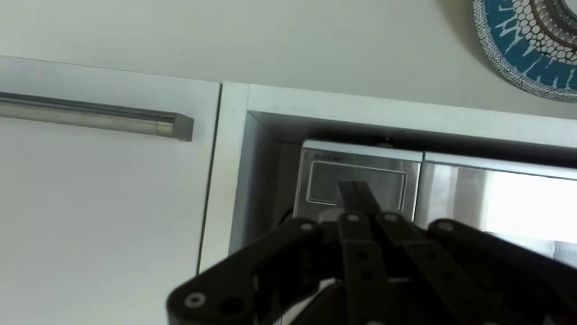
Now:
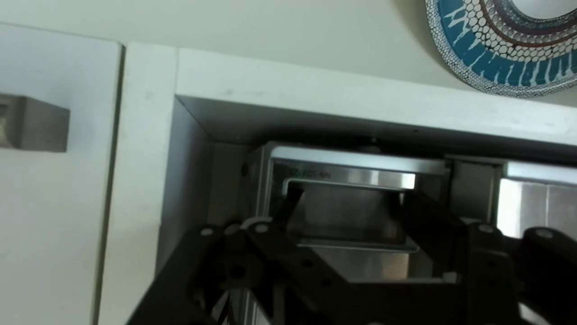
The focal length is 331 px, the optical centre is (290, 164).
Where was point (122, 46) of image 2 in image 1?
[221, 84]
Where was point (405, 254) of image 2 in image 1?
hidden
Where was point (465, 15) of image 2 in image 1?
[517, 24]
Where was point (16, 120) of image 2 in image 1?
[176, 124]
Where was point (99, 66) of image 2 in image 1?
[208, 95]
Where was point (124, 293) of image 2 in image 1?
[217, 219]
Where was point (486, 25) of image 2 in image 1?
[540, 32]
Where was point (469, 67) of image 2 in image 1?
[523, 73]
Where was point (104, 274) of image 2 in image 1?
[208, 208]
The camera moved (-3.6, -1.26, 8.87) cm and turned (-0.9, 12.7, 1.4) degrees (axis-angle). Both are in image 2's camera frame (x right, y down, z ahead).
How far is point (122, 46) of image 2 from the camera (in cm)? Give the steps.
Match in image 1: (221, 84)
Lens distortion: small
With the camera's turn undone = (221, 84) rotated by (0.9, -12.7, -1.4) degrees = (137, 75)
Disparity in y = 75 − 46 = 29 px
Pixels from centre = 75 − 164 = -89 px
Depth = (focal length × move down − pixels from centre × move ahead) ÷ disparity = (331 × (-1.26) − (-89) × 8.87) ÷ 29 = (-417.06 − (-789.43)) ÷ 29 = 372.37 ÷ 29 = 12.8 cm
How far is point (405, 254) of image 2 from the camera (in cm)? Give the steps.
Match in image 1: hidden, so can't triangulate
Depth ≈ 16.3 cm
